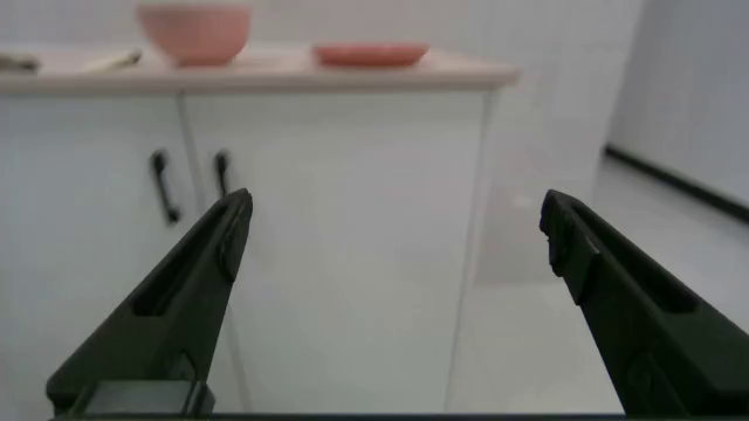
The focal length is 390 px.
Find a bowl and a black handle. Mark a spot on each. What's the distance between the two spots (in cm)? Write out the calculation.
Bowl: pixel (199, 33), depth ≈ 46.2 cm
Black handle: pixel (159, 161), depth ≈ 48.9 cm
Difference across the image ≈ 16.5 cm
Depth difference = 48.9 - 46.2 = 2.7 cm
Total distance = sqrt(difference across the image^2 + depth difference^2) = sqrt(16.5^2 + 2.7^2) = 16.7 cm
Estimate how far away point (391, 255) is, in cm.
57.7
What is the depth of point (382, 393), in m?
0.721
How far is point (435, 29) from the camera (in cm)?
97.8
